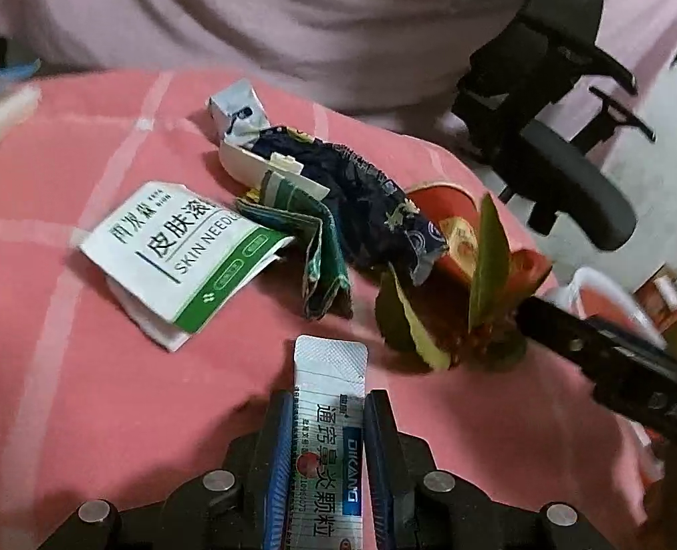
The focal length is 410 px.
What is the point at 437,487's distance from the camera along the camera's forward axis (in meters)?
0.072

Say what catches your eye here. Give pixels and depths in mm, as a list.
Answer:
- crumpled dark blue wrapper (369, 203): 198 mm
- silver-blue pack (236, 113): 207 mm
- silver medicine sachet (327, 383): 129 mm
- folded green wrapper (323, 256): 156 mm

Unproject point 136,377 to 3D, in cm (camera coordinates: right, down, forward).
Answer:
(-6.2, 3.1, 11.2)

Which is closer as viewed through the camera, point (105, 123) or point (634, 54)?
point (105, 123)

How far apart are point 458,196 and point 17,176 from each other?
0.743 ft

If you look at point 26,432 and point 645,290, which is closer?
point 26,432

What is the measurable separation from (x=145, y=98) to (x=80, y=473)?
222 millimetres

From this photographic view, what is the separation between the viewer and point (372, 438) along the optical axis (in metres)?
0.095

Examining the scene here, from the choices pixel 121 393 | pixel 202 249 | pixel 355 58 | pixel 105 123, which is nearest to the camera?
pixel 121 393

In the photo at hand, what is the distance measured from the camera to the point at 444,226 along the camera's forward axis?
199mm

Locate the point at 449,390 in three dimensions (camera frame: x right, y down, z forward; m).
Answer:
(0.048, 0.050, 0.168)

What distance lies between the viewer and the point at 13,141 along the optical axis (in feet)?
0.525

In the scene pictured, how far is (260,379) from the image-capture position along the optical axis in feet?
0.433

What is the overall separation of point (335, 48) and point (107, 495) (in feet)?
3.209

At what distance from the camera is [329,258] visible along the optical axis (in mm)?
155

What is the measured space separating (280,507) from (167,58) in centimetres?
95.8

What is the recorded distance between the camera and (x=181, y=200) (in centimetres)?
14.4

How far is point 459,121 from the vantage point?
106.3 cm
